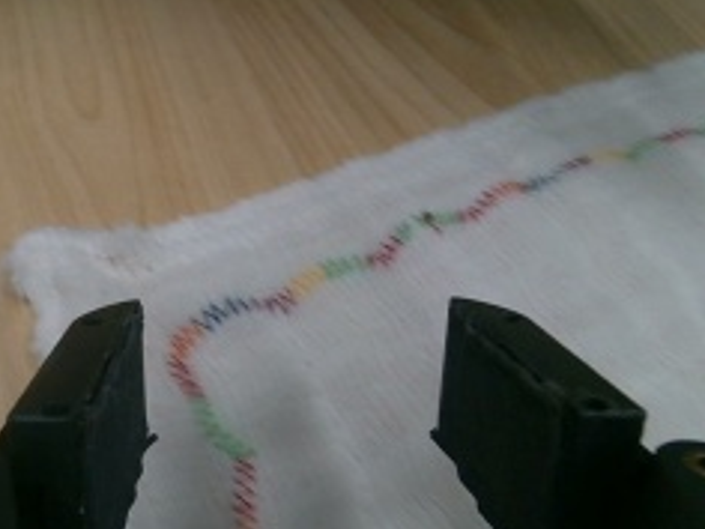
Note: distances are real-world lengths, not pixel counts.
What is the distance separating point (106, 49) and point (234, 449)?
125 millimetres

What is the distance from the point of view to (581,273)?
7.12 inches

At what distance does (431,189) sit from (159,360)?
8.8 centimetres

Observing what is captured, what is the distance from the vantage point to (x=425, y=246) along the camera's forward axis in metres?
0.174

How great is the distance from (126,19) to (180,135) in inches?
1.97

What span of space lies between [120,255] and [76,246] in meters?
0.011

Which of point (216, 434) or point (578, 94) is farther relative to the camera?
point (578, 94)

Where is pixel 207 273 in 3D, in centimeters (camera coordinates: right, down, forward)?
(-3.5, 0.2, 15.4)

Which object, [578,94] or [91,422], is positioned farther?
[578,94]

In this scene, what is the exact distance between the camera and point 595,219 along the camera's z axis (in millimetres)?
193

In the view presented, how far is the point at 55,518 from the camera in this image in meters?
0.065

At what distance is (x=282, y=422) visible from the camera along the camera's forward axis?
139 mm

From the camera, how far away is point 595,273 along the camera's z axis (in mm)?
182

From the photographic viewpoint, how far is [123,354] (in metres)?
0.082

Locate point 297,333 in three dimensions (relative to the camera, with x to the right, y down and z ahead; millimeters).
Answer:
(-13, 16, 151)

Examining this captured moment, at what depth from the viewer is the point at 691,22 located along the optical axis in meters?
0.254

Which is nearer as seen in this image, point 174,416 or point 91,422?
point 91,422

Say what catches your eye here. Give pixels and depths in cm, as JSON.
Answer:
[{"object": "cloth", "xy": [536, 288], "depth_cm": 17.5}, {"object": "stitching", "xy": [237, 467], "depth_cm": 13.1}]
